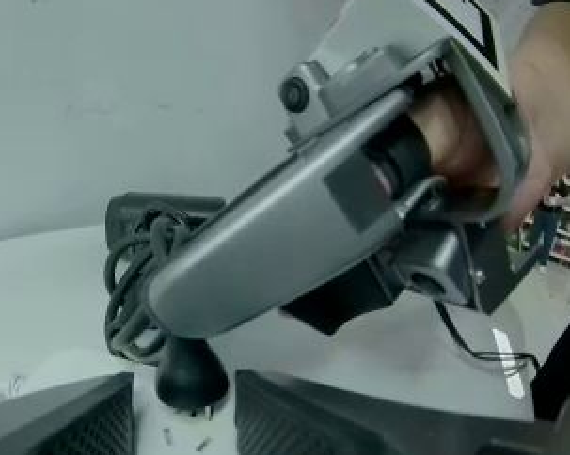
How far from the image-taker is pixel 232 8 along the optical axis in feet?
1.89

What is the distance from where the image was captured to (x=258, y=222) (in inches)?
2.93

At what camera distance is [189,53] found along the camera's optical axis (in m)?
0.49

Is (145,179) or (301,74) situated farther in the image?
(145,179)

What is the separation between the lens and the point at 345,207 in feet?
0.26

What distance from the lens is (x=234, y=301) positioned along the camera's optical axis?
3.00 inches

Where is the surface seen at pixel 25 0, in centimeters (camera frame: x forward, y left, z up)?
(19.3, 27.9, 29.3)

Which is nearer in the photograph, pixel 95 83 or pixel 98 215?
pixel 95 83

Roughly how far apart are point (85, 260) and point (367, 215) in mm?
287

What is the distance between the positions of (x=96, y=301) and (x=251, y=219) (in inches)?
8.04

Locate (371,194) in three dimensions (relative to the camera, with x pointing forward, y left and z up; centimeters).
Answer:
(8.3, -2.4, 0.9)

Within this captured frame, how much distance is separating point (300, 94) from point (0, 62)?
0.35 metres

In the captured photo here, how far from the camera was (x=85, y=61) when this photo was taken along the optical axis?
0.30 metres

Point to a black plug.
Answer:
[192, 371]

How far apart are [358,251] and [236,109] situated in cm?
68.8

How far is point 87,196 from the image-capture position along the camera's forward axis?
355 millimetres

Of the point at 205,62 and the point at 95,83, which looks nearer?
the point at 95,83

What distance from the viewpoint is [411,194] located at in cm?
9.7
